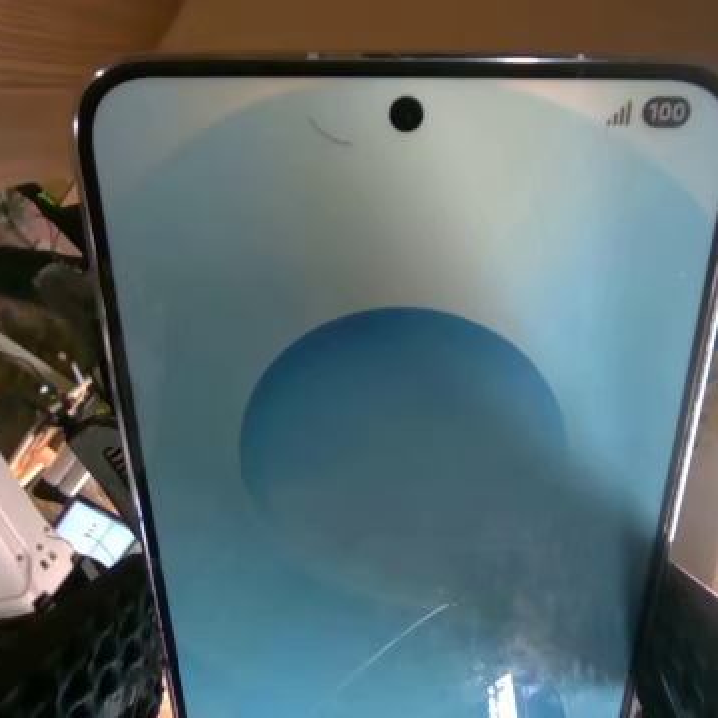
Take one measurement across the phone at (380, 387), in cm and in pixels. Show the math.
Actual size ≈ 7.1 cm
Opposite edges: (114, 387), (699, 387)
Size in the image = 699 - 114 = 585 px
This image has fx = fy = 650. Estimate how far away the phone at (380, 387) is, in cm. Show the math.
Depth = focal length × actual size / size in the image = 650 × 7.1 / 585 = 7.9 cm
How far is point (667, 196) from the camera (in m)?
0.07
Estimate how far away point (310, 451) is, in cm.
8.2
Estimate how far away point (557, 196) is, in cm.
7.1
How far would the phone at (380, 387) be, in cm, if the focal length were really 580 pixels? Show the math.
Depth = focal length × actual size / size in the image = 580 × 7.1 / 585 = 7.0 cm
